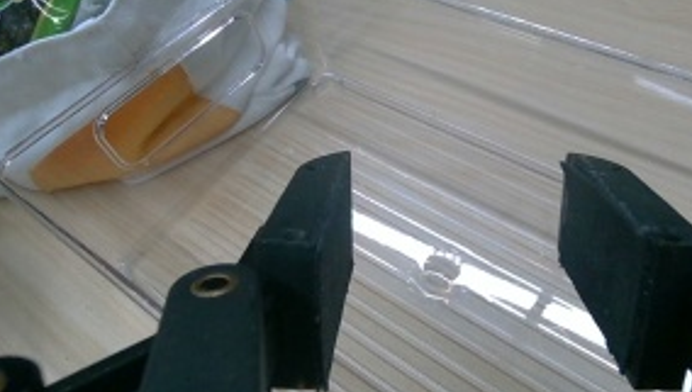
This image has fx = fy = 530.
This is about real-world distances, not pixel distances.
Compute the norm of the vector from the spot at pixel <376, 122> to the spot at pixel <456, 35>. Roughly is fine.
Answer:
8 cm
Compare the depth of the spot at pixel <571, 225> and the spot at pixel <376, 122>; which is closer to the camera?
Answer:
the spot at pixel <571, 225>
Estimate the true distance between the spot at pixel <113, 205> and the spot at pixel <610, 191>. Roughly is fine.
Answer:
25 cm
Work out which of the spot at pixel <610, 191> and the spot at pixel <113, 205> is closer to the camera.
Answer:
the spot at pixel <610, 191>
